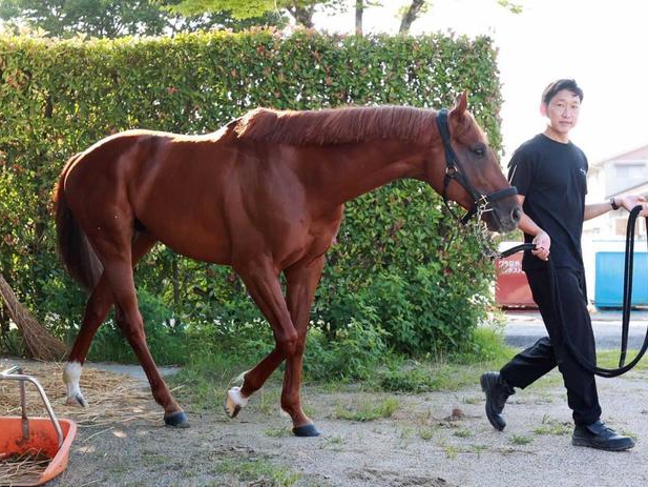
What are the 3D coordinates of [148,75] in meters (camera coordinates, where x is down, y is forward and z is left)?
(-1.53, 7.48, 1.60)

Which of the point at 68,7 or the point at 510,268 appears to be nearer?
the point at 510,268

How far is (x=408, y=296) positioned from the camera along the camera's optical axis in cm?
762

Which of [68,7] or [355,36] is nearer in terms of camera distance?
[355,36]

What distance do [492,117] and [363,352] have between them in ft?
8.50

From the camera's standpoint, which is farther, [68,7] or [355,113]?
[68,7]

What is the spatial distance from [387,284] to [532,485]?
375cm

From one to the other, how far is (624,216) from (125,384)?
4563cm

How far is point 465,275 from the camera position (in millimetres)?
7833

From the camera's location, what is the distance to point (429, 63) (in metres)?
7.66

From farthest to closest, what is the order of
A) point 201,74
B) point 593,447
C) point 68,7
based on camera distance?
1. point 68,7
2. point 201,74
3. point 593,447

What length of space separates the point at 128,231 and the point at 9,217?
2.92 m

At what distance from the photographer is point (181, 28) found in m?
29.8

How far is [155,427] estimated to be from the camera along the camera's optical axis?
16.2 ft

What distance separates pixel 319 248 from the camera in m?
4.80

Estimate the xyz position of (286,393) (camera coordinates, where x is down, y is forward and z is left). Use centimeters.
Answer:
(88, 482, 22)

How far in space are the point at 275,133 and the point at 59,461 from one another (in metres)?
2.19

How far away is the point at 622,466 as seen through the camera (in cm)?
418

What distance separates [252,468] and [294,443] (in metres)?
0.71

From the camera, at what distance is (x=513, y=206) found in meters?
4.32

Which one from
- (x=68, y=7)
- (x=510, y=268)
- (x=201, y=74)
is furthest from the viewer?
(x=68, y=7)

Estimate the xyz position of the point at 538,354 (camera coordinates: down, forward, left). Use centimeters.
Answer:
(67, 498, -130)

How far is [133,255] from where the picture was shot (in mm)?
5753
